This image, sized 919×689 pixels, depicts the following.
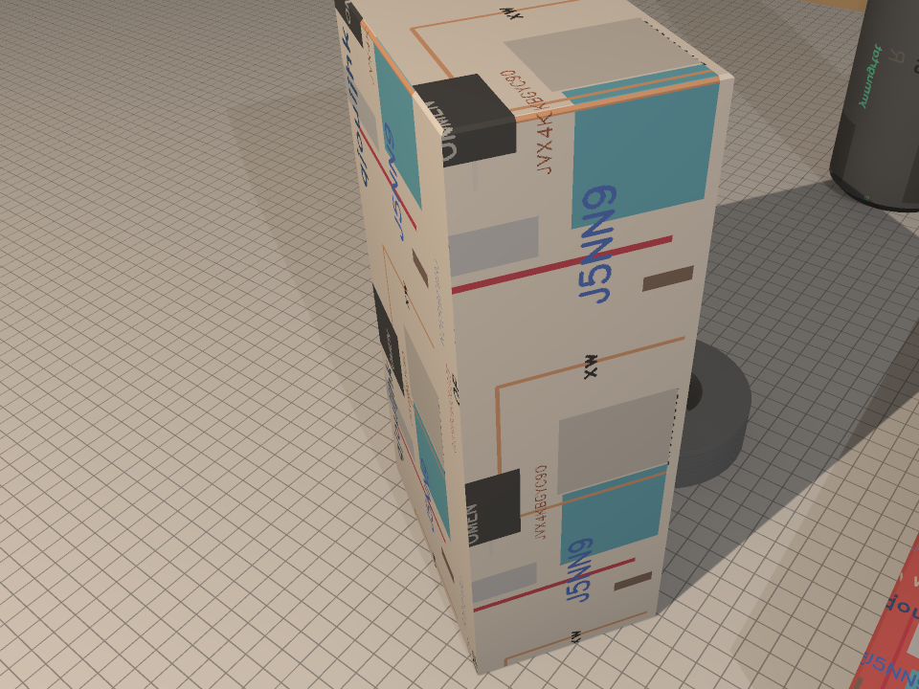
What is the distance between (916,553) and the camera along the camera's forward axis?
0.890 feet

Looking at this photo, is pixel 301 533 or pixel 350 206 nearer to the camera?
pixel 301 533

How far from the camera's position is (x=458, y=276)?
18.8 cm

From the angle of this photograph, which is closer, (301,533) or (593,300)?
(593,300)

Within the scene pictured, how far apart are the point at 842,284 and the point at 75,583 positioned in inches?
13.52

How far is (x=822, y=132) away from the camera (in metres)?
0.538

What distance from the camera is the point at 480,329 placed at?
19.9cm

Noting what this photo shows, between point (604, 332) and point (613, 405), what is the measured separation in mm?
24

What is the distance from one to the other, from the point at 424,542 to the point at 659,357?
13.5 cm

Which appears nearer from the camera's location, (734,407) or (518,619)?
(518,619)

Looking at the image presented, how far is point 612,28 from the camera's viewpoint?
0.201m

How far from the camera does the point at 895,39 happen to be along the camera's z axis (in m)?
0.420

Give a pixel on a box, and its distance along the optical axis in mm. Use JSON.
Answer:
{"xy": [535, 293], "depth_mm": 198}

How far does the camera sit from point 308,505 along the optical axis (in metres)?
0.339

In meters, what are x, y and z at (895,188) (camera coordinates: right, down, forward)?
(0.214, -0.077, 0.456)

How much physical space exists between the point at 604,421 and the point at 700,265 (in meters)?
0.046

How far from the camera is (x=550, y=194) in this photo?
7.22 inches

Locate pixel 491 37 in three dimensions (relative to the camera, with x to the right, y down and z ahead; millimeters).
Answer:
(7, -66, 200)
